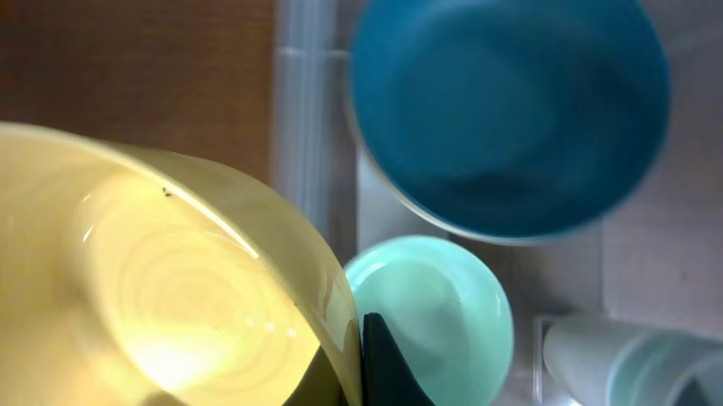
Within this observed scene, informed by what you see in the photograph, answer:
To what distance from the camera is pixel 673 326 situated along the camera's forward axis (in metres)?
0.30

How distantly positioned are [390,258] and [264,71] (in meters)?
0.18

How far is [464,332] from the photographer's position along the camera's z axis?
0.873 feet

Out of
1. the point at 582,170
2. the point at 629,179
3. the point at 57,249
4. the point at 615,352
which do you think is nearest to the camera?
the point at 57,249

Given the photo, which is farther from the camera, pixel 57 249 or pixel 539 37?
pixel 539 37

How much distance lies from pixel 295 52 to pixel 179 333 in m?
0.24

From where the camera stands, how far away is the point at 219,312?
0.403 feet

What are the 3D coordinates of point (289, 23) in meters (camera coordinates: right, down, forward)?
(-0.060, -0.151, 0.302)

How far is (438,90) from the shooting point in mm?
280

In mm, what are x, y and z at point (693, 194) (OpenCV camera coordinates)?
(286, -9, 314)

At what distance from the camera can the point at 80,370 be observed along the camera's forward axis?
0.397 ft

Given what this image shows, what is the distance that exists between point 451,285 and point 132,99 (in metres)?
0.29

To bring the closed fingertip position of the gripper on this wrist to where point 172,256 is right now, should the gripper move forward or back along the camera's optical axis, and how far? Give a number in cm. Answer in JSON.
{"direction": "forward", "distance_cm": 2.5}

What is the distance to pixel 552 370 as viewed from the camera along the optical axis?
0.27m

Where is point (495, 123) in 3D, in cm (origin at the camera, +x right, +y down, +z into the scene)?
(10.2, -6.3, 28.2)

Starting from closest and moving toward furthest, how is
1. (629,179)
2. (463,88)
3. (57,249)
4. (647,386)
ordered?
(57,249), (647,386), (629,179), (463,88)

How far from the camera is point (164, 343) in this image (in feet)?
0.41

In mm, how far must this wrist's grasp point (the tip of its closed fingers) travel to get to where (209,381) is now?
67

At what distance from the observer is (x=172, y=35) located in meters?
0.29

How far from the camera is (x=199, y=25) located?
297 mm

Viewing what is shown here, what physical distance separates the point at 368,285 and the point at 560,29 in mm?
236

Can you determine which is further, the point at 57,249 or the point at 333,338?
the point at 57,249

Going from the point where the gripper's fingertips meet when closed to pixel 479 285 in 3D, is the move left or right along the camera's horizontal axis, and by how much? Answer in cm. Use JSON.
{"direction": "right", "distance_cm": 8.1}

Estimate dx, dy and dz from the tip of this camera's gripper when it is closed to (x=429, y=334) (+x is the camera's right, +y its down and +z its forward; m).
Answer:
(0.051, 0.063, 0.177)

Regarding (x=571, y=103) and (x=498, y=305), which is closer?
(x=498, y=305)

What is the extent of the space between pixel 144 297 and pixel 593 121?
0.29 metres

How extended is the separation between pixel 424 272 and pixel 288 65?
197mm
